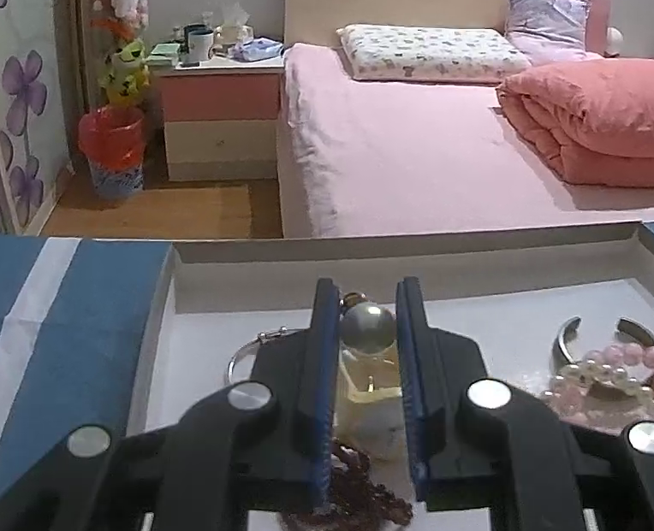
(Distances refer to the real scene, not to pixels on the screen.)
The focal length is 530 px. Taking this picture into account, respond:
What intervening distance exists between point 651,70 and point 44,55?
1.894 metres

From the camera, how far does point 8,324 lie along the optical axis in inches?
10.64

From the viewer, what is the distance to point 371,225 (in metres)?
0.950

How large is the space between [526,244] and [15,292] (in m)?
0.328

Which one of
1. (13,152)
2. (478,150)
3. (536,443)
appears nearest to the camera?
(536,443)

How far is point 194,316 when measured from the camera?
290mm

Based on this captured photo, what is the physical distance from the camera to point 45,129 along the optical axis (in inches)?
64.01

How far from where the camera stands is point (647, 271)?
1.042 feet

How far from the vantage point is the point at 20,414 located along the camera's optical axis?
22.2cm

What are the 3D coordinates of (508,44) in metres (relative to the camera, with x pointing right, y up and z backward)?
(0.669, 0.797, -1.726)

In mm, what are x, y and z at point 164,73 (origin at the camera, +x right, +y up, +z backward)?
(-571, 638, -1668)

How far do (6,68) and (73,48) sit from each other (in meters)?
0.602

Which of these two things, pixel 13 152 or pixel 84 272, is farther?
pixel 13 152

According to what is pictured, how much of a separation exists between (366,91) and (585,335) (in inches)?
54.38

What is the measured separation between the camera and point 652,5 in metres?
1.958

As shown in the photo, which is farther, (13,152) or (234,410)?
(13,152)

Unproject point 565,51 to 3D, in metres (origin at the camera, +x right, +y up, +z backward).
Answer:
(0.924, 0.803, -1.761)

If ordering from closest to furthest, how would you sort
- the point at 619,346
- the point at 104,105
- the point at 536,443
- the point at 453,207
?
the point at 536,443 < the point at 619,346 < the point at 453,207 < the point at 104,105

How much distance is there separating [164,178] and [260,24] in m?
0.710

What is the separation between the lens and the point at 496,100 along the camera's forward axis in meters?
1.523

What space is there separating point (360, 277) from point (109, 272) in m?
0.160

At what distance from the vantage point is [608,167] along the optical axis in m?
1.057

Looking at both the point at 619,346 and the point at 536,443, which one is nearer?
the point at 536,443
